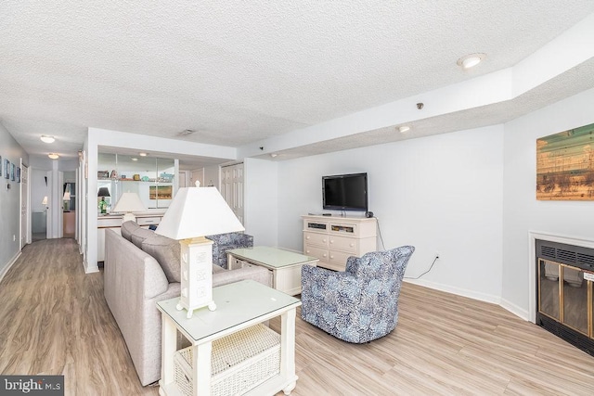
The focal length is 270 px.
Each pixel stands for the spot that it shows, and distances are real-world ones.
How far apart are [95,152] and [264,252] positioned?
10.9 feet

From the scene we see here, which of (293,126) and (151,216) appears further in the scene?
(151,216)

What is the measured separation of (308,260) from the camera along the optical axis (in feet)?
11.4

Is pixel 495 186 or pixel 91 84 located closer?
pixel 91 84

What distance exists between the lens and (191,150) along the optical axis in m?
5.63

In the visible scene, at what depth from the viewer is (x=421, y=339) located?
2.41 meters

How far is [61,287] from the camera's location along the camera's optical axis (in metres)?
3.76

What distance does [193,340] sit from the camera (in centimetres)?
131

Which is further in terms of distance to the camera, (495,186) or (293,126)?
(293,126)

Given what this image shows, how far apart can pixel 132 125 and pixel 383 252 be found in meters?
4.25

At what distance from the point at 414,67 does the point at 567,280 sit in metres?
2.35

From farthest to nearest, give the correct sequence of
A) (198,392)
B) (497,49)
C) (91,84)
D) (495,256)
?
1. (495,256)
2. (91,84)
3. (497,49)
4. (198,392)

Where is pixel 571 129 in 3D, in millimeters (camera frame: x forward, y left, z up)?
(2379, -2406, 602)

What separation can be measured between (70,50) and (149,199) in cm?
423

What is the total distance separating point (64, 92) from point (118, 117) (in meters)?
0.95

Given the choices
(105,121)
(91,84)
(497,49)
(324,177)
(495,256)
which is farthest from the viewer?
(324,177)

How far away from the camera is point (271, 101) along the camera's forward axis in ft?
10.7

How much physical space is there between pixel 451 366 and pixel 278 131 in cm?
396

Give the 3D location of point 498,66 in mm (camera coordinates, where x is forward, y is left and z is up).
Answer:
(2373, -1766, 1153)

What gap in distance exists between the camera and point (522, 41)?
200 cm

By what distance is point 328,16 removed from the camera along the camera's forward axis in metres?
1.73

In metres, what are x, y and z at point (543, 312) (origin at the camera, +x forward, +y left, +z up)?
(2.62, -2.38, -1.11)

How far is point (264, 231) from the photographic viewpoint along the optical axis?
6.36m
